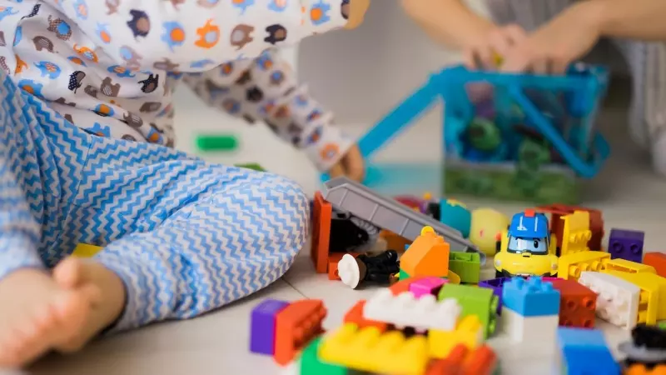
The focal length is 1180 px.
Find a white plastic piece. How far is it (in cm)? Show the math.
Position in the image: (412, 311)
Edges: (365, 306), (459, 315)
Apparent span = √((459 - 365)² + (315 - 306)²) = 94 px
Physical span ≈ 5.1 cm
Distance = focal length × physical span / apparent span = 1180 × 5.1 / 94 = 64.0 cm
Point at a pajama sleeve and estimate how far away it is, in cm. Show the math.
Position in the image: (275, 105)
Edges: (186, 75), (348, 148)
Apparent span = √((348 - 186)² + (148 - 75)²) = 178 px
Physical span ≈ 14.6 cm
Distance = focal length × physical span / apparent span = 1180 × 14.6 / 178 = 96.8 cm
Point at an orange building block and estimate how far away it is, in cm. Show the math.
Position in the image: (320, 232)
Edges: (320, 192), (320, 272)
Apparent span = 272 - 192 = 80 px
Physical span ≈ 5.4 cm
Distance = focal length × physical span / apparent span = 1180 × 5.4 / 80 = 79.7 cm
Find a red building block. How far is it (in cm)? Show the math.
Position in the image: (297, 327)
Edges: (275, 361), (316, 299)
Apparent span = √((316 - 275)² + (361 - 299)²) = 74 px
Physical span ≈ 4.1 cm
Distance = focal length × physical span / apparent span = 1180 × 4.1 / 74 = 65.4 cm
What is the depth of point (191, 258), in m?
0.696
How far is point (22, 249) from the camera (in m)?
0.636
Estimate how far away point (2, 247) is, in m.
0.635
